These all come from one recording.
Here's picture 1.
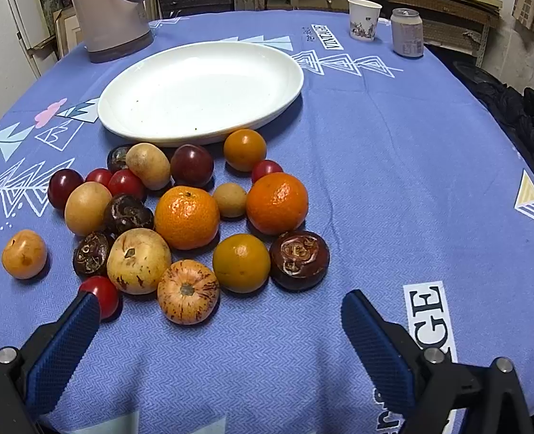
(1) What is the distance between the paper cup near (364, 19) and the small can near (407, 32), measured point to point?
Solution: 0.098 metres
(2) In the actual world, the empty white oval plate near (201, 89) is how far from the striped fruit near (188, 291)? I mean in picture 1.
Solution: 0.288 metres
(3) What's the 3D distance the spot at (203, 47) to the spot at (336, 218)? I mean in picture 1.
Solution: 0.347 metres
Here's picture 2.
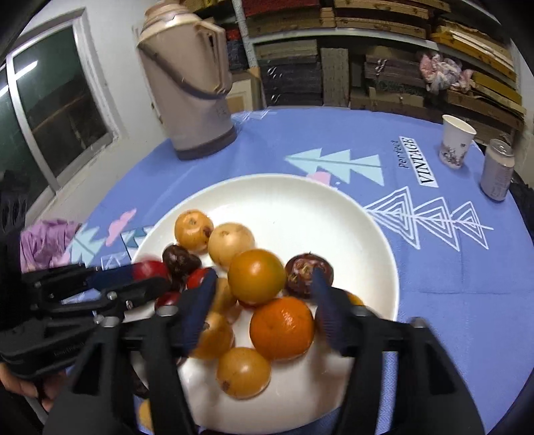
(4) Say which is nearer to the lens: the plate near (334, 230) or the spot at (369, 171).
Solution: the plate near (334, 230)
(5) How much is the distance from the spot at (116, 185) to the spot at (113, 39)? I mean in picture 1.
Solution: 0.460 metres
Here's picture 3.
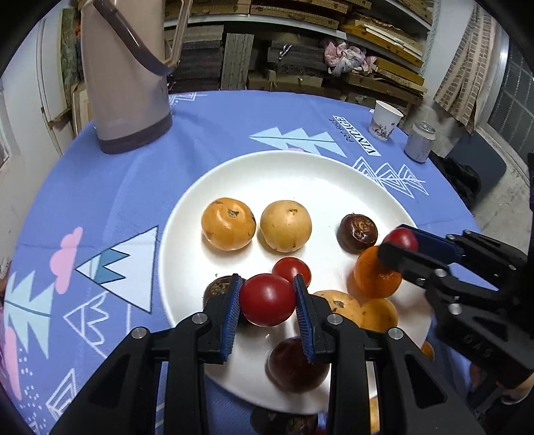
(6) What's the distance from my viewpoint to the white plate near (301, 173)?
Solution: 0.238 metres
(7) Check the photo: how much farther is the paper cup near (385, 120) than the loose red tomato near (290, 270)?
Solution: 0.214 metres
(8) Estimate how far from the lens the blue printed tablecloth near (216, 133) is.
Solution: 0.315 metres
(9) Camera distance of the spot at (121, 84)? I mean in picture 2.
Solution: 0.880 metres
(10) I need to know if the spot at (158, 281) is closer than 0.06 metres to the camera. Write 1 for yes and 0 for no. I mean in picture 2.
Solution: 0
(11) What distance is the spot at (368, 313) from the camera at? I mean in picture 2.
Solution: 0.074 metres
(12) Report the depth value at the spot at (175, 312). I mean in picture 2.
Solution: 0.075 metres
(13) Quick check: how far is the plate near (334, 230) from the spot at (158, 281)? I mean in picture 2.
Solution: 0.165 metres
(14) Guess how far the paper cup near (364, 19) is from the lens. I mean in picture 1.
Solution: 0.472 metres
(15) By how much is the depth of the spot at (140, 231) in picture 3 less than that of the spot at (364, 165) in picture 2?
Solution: 0.100 metres
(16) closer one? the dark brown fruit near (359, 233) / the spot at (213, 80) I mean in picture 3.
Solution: the dark brown fruit near (359, 233)
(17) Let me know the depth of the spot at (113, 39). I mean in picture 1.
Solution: 0.466 metres
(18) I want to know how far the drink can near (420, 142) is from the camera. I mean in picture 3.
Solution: 0.336 metres
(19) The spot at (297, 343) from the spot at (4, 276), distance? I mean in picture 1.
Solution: 0.262 metres
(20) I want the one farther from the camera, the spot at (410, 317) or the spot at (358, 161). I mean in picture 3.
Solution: the spot at (358, 161)
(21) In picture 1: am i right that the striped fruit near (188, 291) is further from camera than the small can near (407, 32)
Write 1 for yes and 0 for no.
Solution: 0
